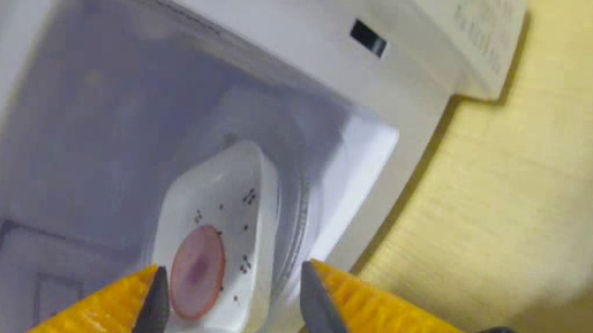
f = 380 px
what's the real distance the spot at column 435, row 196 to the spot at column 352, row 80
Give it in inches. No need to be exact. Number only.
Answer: 4
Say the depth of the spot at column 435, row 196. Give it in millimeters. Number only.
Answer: 223
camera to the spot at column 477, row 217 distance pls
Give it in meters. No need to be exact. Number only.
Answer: 0.20
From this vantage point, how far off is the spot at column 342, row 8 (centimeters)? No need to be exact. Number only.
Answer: 14
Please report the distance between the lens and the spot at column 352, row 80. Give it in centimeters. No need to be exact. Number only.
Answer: 17
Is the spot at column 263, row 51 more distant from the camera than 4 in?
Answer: yes
